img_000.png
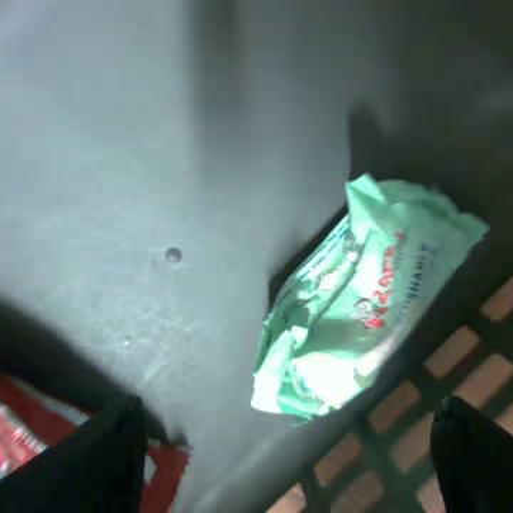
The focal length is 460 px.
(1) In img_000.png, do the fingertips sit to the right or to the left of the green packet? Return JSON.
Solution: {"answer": "left"}
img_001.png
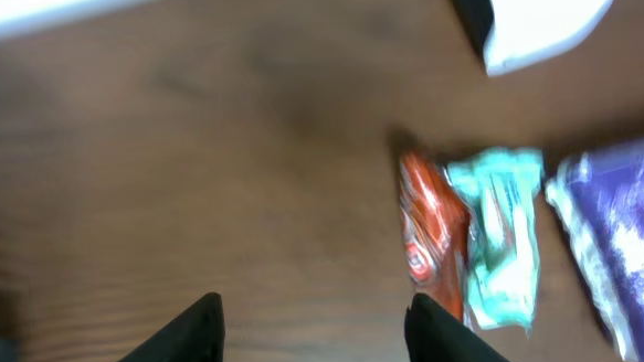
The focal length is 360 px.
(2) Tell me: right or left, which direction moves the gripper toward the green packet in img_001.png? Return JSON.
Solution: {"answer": "right"}
